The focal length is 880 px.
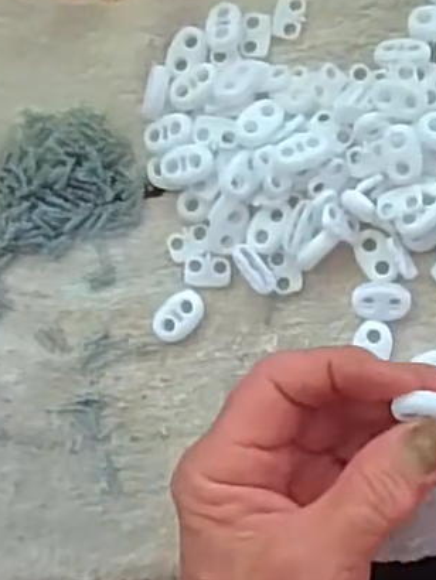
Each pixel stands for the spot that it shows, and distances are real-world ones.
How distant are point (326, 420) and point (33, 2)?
216 mm

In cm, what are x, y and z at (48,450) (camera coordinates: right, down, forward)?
(-6.8, 6.5, 36.7)

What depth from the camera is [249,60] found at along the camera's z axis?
1.147ft

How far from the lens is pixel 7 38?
1.231 feet

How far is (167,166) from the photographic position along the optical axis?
34.8 centimetres

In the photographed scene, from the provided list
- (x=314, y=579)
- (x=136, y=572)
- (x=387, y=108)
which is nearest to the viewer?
(x=314, y=579)

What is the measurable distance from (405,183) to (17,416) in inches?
7.15

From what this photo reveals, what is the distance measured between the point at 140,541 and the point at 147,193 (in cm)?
14.0

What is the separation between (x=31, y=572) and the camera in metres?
0.36

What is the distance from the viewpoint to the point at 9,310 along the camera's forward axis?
37.4cm

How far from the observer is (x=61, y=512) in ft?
1.20

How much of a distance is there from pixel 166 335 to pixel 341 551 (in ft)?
0.41

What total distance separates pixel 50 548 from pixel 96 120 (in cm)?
17.4

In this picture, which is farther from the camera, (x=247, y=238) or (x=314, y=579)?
(x=247, y=238)

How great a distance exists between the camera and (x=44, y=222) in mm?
366

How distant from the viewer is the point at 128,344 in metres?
0.36

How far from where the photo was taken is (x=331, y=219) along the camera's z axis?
1.102 feet

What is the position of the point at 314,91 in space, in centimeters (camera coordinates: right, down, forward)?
(3.8, -7.8, 34.1)

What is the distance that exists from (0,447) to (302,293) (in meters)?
0.14

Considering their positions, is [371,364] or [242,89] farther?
[242,89]

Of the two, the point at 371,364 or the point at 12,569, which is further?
the point at 12,569

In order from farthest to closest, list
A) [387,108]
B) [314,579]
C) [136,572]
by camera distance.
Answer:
1. [136,572]
2. [387,108]
3. [314,579]

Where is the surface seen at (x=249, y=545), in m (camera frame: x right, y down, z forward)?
(0.010, 0.077, 0.271)
